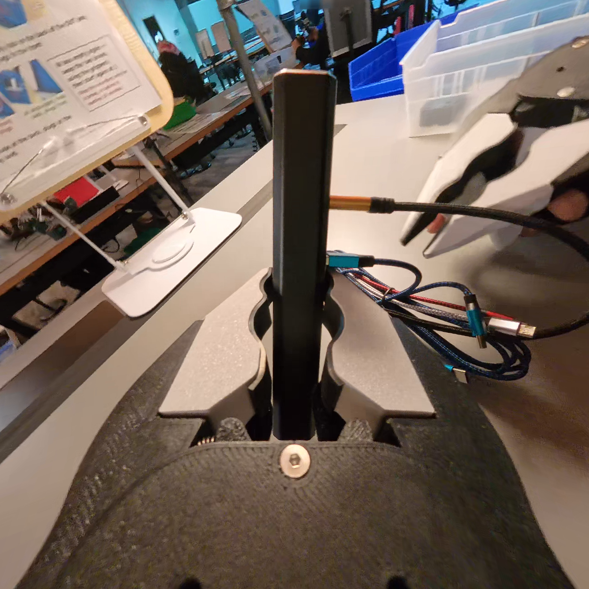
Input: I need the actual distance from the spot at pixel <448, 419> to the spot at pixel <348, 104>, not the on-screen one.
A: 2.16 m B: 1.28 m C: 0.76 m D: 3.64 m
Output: C
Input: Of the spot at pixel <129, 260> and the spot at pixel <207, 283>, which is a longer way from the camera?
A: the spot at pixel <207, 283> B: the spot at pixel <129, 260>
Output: B
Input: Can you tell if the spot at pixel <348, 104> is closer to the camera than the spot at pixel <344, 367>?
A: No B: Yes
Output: A
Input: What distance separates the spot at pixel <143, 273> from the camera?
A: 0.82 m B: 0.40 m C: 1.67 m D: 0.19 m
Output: B
